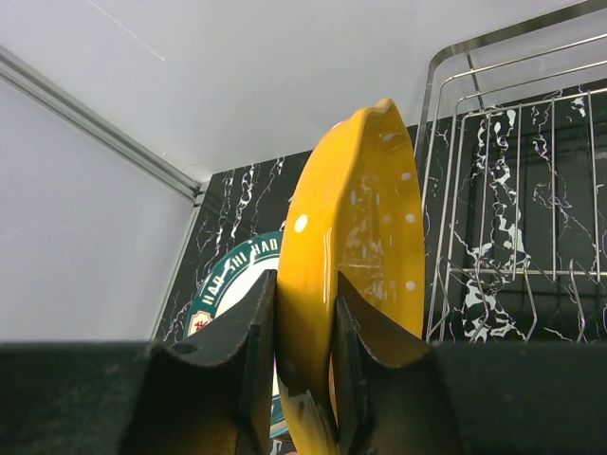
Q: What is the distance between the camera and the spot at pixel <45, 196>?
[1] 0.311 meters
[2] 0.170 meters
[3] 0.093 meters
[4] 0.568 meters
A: 4
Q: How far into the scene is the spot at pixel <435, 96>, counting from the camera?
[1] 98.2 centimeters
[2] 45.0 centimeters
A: 2
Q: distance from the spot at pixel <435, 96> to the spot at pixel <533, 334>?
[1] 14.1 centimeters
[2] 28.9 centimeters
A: 2
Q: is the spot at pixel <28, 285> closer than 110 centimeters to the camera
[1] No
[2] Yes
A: 2
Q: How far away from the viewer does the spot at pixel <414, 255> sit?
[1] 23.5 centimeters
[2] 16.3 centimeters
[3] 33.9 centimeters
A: 1
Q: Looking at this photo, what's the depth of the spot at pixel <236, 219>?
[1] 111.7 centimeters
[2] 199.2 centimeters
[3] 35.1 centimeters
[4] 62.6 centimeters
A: 4
